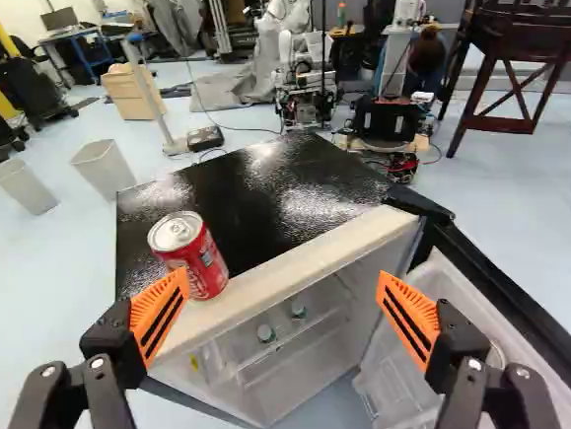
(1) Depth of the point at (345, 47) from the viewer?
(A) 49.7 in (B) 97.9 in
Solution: (B) 97.9 in
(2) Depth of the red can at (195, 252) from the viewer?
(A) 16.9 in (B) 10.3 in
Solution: (B) 10.3 in
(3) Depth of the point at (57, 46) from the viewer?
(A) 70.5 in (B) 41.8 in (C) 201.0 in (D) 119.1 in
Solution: (C) 201.0 in
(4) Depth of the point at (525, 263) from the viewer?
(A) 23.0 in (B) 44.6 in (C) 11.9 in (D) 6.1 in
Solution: (B) 44.6 in
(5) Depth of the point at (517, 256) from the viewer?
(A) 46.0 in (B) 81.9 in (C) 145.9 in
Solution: (A) 46.0 in
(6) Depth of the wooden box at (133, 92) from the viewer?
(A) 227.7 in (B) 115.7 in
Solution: (B) 115.7 in
